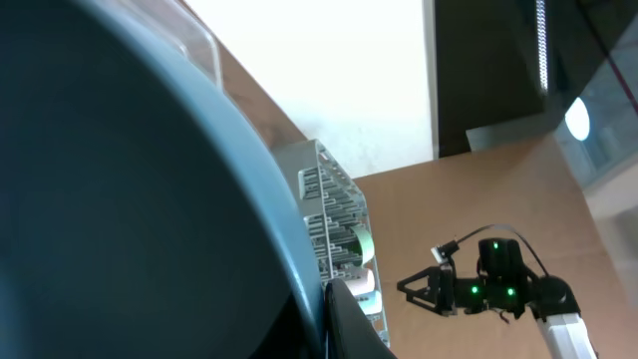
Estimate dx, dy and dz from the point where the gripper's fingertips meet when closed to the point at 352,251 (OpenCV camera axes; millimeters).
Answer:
(83, 161, 781)

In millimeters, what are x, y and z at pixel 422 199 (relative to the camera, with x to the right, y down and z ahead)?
(367, 73, 1187)

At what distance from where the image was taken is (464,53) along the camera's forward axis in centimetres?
72.3

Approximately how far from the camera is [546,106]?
107.4cm

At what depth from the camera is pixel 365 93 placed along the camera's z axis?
0.781m

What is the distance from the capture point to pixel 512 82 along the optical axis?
87.9 cm

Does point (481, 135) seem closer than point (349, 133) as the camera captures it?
No

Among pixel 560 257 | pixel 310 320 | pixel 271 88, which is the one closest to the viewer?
pixel 310 320

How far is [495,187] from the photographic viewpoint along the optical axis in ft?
3.671

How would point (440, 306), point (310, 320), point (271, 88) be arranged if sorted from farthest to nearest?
1. point (271, 88)
2. point (440, 306)
3. point (310, 320)

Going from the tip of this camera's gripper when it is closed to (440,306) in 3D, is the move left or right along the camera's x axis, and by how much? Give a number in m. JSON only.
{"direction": "right", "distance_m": 0.226}

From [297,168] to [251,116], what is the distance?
13.4 cm

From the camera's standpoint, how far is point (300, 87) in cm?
71.9

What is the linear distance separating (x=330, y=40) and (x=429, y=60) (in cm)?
24.3

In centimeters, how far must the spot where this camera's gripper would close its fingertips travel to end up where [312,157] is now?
56.0

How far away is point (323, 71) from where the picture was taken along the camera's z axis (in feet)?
2.249

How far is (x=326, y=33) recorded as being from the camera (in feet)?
1.933

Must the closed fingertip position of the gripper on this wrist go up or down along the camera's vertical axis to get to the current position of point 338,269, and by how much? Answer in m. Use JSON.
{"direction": "down", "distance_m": 0.200}

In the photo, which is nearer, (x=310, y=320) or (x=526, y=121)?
(x=310, y=320)

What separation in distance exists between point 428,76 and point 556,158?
2.163 ft

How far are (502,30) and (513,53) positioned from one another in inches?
3.90

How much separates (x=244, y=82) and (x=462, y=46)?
471mm

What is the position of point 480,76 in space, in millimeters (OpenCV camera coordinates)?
(405, -264, 819)

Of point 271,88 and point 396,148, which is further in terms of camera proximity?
point 396,148

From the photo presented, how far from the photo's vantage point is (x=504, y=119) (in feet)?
3.581

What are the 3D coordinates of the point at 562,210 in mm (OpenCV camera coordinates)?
(780, 101, 1039)

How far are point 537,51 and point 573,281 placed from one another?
2.287 feet
